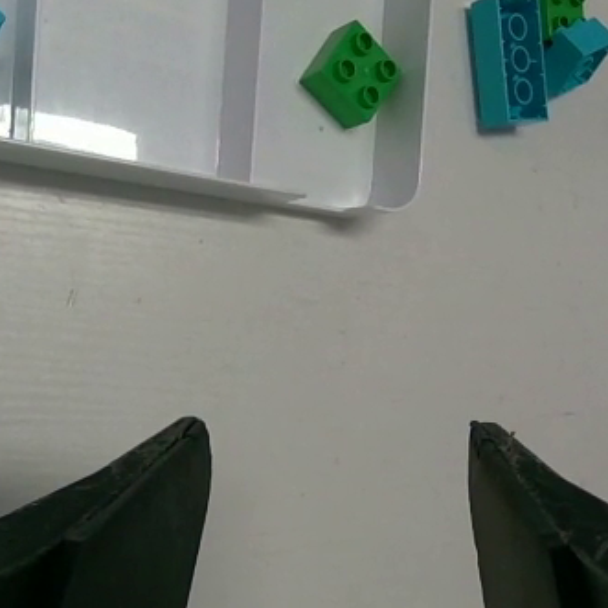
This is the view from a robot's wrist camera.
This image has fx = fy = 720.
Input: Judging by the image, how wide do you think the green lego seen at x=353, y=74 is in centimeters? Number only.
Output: 3.5
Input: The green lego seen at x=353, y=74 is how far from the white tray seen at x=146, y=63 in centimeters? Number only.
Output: 8.7
